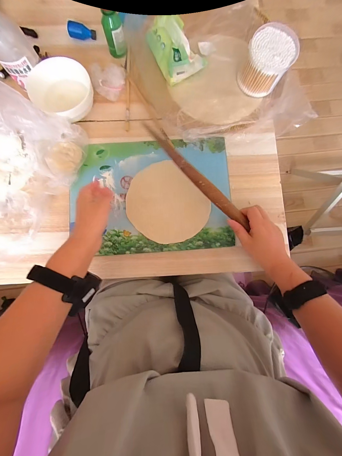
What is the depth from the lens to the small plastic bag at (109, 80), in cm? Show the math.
Edge pixels: (111, 63), (111, 101)
Real size parallel to the image plane ~ 8.4 cm
Apparent size = 101 - 63 = 38 px
Focal length ~ 200 px
Distance = focal length * real size / apparent size = 200 * 8.4 / 38 = 44.2 cm
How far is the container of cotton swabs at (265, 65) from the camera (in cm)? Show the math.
Edge pixels: (290, 28), (241, 90)
Real size parallel to the image plane ~ 16.8 cm
Apparent size = sqrt((290 - 241)**2 + (90 - 28)**2) = 79 px
Distance = focal length * real size / apparent size = 200 * 16.8 / 79 = 42.5 cm
